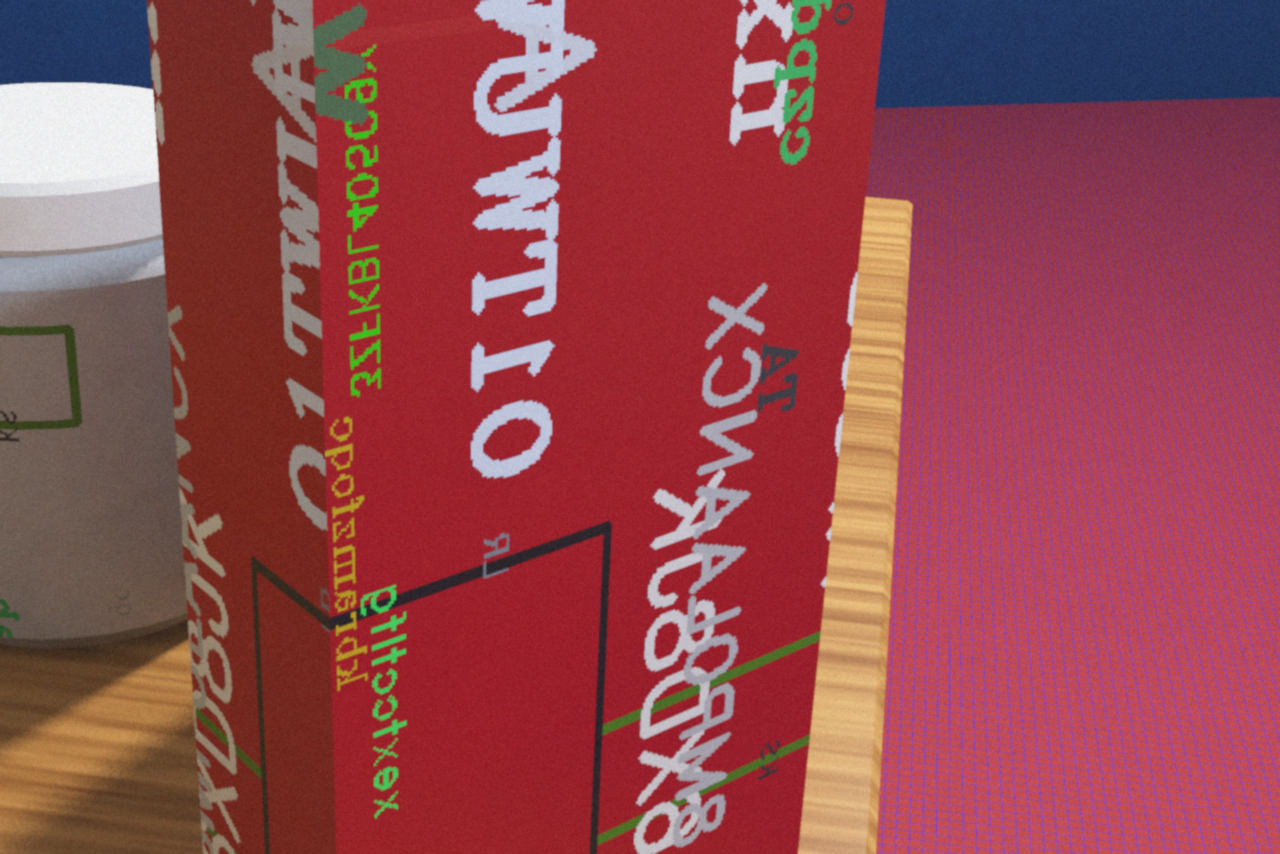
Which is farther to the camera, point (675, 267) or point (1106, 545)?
point (1106, 545)

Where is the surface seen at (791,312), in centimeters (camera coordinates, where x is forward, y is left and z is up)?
(26.7, -2.2, 1.7)

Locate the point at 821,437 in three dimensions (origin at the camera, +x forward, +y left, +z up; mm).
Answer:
(281, -28, -2)

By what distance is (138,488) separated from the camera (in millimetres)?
381

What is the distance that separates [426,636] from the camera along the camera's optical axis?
0.795 feet

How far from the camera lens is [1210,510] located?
2.427 meters

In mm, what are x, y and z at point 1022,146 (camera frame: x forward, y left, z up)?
(3964, -824, 604)

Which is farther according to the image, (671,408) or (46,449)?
(46,449)

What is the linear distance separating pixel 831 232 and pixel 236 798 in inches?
4.69

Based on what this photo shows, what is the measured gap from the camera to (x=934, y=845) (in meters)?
1.756

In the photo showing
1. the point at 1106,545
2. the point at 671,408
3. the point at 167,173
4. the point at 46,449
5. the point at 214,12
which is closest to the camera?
the point at 214,12

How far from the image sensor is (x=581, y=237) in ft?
0.771

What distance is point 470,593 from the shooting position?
9.63 inches

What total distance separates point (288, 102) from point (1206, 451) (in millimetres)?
2531

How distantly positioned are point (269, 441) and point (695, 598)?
0.074 meters

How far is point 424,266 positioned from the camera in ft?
0.723

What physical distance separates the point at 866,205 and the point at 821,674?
0.335 m

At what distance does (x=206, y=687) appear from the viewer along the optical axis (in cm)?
26.7

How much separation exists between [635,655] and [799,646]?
3.7cm

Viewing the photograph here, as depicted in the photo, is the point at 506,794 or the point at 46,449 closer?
the point at 506,794

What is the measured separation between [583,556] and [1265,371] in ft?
9.179

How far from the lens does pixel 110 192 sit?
0.357 m

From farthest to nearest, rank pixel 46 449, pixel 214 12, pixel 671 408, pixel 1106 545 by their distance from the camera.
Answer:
1. pixel 1106 545
2. pixel 46 449
3. pixel 671 408
4. pixel 214 12
